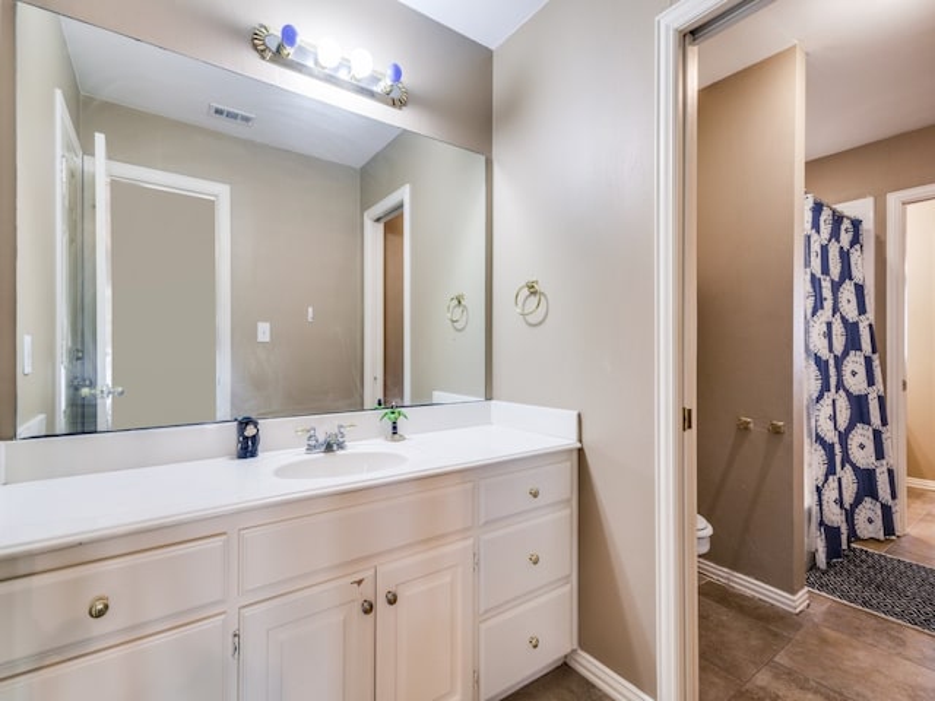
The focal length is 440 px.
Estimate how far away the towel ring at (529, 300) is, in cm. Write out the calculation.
Edges: (529, 280), (529, 315)
Actual size ≈ 15.2 cm
Size in the image = 315 - 280 = 35 px
Depth = focal length * actual size / size in the image = 440 * 15.2 / 35 = 191.1 cm
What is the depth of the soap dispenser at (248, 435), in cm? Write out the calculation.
Edges: (248, 416), (247, 458)
Actual size ≈ 13.5 cm
Size in the image = sqrt((248 - 247)^2 + (458 - 416)^2) = 42 px
Depth = focal length * actual size / size in the image = 440 * 13.5 / 42 = 141.4 cm
